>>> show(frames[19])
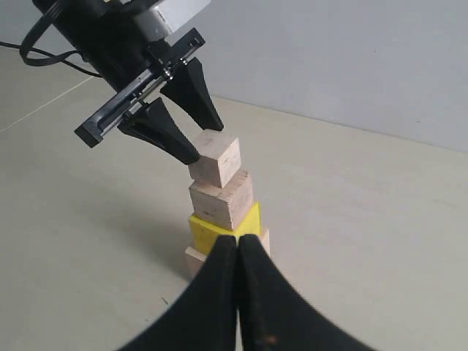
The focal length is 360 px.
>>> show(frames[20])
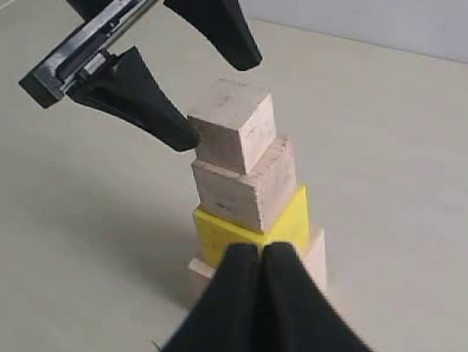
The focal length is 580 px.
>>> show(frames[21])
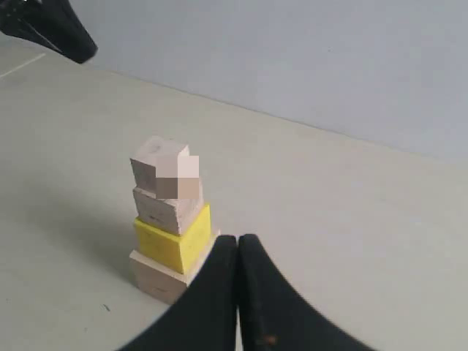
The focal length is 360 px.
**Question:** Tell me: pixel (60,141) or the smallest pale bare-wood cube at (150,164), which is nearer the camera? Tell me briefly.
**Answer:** The smallest pale bare-wood cube at (150,164).

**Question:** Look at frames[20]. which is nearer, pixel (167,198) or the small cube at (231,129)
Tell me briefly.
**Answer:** The small cube at (231,129).

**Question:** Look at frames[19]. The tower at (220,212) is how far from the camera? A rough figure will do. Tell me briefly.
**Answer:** Roughly 38 cm from the viewpoint.

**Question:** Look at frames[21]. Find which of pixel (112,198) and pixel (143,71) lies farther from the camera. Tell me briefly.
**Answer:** The farther one is pixel (143,71).

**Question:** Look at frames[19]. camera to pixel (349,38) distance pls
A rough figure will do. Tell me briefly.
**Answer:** 62 cm from the camera.

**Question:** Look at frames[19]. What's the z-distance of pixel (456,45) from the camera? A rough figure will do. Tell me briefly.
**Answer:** 55 cm.

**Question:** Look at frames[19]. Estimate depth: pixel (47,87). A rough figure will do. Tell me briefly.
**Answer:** It's 96 cm away.

